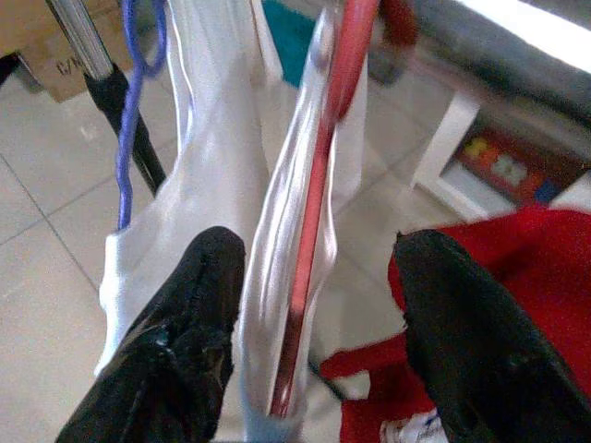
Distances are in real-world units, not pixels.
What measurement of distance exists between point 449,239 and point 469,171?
1.068 metres

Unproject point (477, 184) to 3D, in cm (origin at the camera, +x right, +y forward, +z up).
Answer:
(50.0, 103.8, 8.7)

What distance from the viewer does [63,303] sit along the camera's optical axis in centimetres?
92.2

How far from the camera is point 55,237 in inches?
39.52

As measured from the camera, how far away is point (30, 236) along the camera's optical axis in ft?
3.289

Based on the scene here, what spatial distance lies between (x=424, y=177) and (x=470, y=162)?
5.02 inches

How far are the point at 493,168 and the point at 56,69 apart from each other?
1331mm

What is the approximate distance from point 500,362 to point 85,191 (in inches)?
47.49

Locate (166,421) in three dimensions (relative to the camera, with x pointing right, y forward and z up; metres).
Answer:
(-0.021, 0.058, -0.032)

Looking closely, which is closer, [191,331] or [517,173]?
[191,331]

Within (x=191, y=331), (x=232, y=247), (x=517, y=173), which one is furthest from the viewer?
(x=517, y=173)

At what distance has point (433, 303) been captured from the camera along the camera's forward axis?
0.079 metres

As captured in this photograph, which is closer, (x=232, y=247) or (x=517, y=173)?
(x=232, y=247)

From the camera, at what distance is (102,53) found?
312 mm

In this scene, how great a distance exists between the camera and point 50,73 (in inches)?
45.37

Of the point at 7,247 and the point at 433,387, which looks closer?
the point at 433,387

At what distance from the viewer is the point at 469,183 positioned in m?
1.039

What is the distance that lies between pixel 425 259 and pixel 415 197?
1.101 m

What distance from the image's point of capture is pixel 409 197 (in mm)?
1134

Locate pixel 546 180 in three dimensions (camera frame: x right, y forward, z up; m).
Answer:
(0.629, 0.946, 0.088)

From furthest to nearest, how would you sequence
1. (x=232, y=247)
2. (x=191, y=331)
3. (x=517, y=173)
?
(x=517, y=173)
(x=232, y=247)
(x=191, y=331)

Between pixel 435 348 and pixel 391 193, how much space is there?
1101mm

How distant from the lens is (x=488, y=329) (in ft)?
0.215
